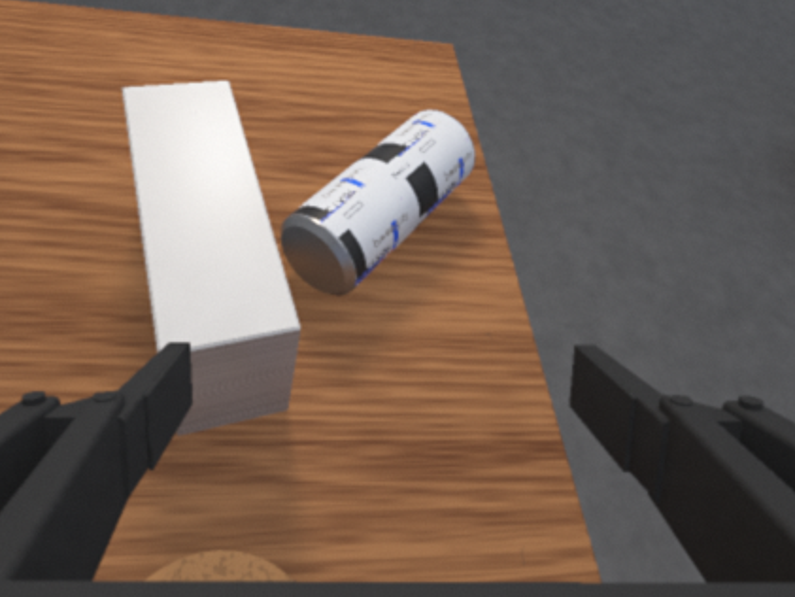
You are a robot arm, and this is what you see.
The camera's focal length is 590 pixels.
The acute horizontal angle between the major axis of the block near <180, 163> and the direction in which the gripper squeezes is 72°.
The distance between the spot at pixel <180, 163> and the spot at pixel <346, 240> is 8.9 centimetres.
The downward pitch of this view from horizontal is 55°.
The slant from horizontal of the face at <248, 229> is 0°.
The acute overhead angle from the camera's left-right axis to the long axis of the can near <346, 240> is 54°.
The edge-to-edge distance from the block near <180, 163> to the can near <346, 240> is 1.6 centimetres.
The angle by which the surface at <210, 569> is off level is 0°.
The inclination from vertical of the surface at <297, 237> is 1°.
